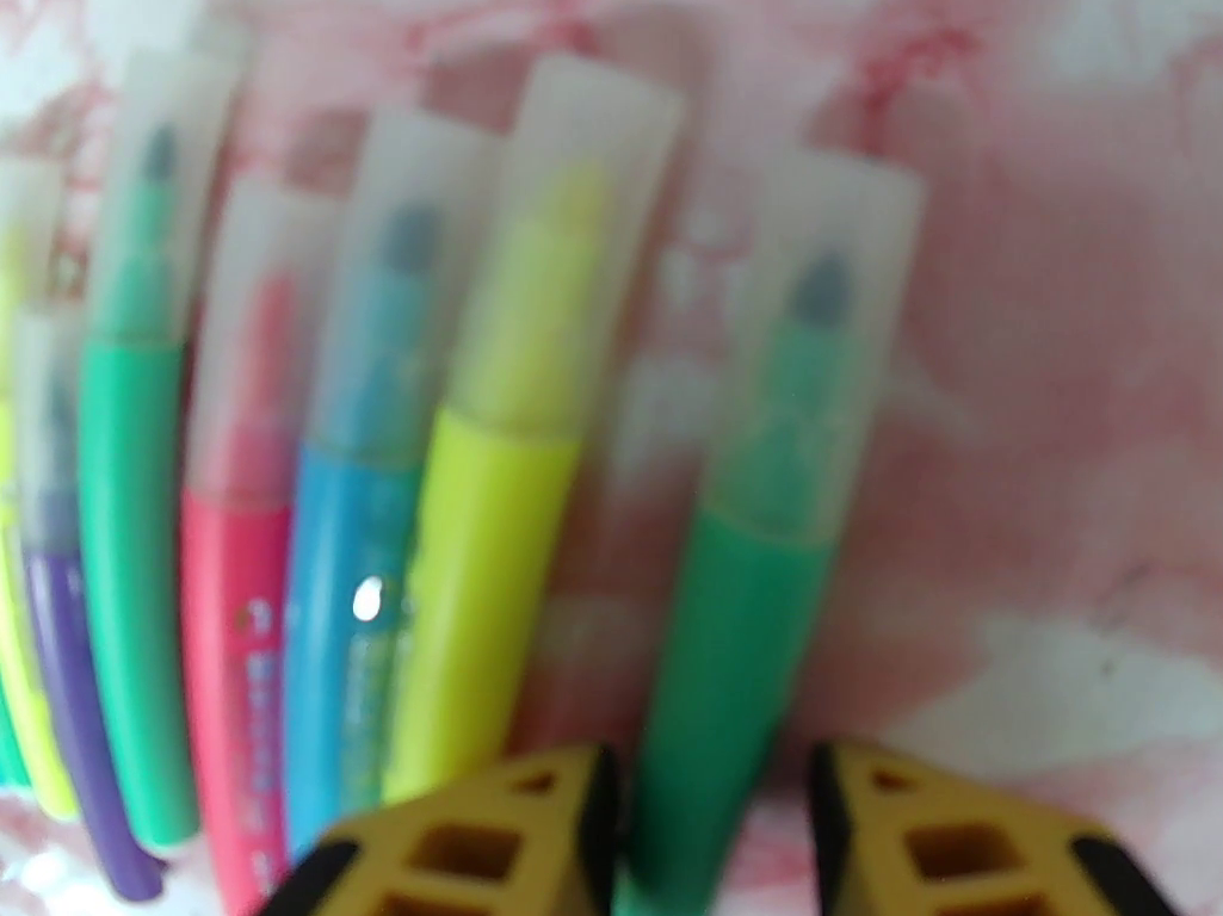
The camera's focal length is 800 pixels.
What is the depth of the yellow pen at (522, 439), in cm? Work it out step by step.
Real size ≈ 1.5 cm
Opposite edges: (437, 415), (579, 456)
Apparent size = √((579 − 437)² + (456 − 415)²) = 148 px
Depth = focal length × real size / apparent size = 800 × 1.5 / 148 = 8.1 cm
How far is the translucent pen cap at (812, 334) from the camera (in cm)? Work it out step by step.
Real size ≈ 3.9 cm
Opposite edges: (768, 536), (852, 156)
Apparent size = √((852 − 768)² + (536 − 156)²) = 389 px
Depth = focal length × real size / apparent size = 800 × 3.9 / 389 = 8.0 cm
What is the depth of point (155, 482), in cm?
8.3
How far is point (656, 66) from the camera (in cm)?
7.8
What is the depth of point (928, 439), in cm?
8.4
